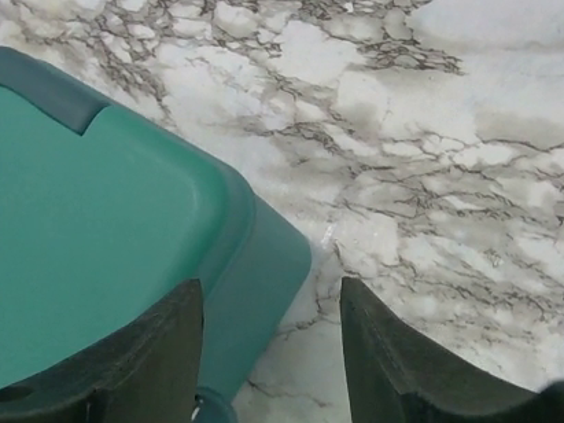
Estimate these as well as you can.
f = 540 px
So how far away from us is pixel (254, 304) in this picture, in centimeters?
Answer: 26.6 cm.
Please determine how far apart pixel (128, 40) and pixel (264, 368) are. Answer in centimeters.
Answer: 26.6 cm.
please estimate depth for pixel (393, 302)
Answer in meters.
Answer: 0.315 m.
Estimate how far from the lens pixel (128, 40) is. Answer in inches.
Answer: 16.4 in.
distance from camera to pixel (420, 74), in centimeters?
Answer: 34.2 cm.
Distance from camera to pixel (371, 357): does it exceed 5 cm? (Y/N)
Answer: Y.
